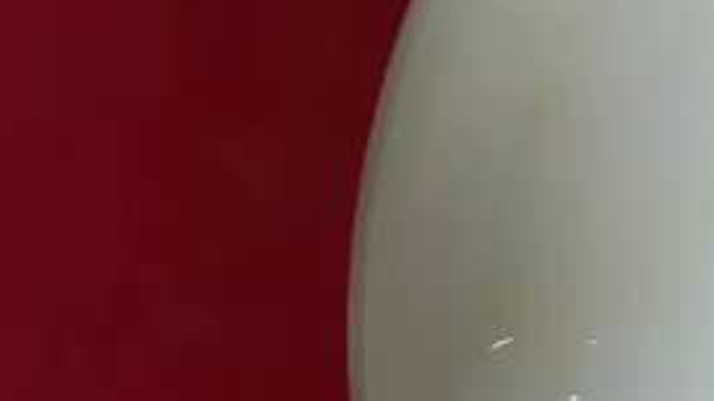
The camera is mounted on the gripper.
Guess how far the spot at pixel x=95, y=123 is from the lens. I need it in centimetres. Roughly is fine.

12

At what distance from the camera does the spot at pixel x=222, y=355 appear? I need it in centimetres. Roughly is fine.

12

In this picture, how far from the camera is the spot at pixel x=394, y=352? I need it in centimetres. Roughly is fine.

11

